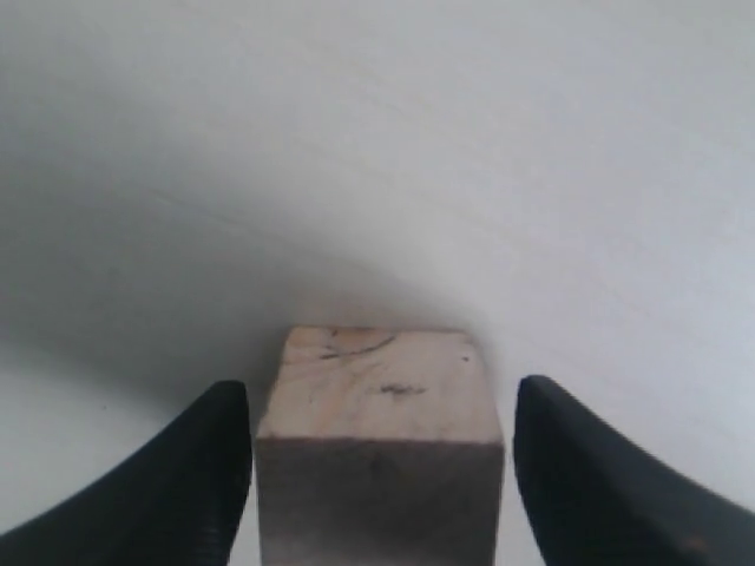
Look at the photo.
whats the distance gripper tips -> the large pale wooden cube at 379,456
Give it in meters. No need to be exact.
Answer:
Approx. 0.03 meters.
